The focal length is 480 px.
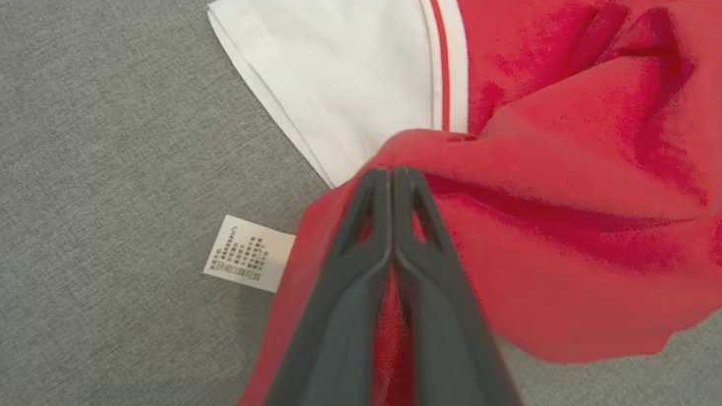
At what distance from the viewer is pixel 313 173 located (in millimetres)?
215

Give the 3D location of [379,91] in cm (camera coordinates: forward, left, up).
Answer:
(21.8, -0.9, 5.1)

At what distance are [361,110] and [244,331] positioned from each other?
0.349 feet

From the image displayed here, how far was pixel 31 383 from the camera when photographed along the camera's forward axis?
0.194 meters

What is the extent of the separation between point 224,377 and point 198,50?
141 millimetres

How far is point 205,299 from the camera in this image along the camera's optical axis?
0.202 m

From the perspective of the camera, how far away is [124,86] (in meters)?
0.209

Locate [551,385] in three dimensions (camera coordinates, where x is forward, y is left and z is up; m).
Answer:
(0.227, -0.088, -0.085)

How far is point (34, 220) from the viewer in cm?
19.8

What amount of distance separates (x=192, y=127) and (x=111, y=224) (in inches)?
2.02

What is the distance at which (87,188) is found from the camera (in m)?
0.201

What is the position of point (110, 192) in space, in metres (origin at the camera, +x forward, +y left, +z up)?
(0.202, 0.104, 0.005)

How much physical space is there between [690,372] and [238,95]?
257 mm

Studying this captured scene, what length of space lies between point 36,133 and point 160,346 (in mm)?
103

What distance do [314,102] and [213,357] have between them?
0.374 feet

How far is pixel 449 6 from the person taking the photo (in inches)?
8.99

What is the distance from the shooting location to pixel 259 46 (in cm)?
21.4

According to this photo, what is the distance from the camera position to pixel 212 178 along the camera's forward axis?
0.684 ft
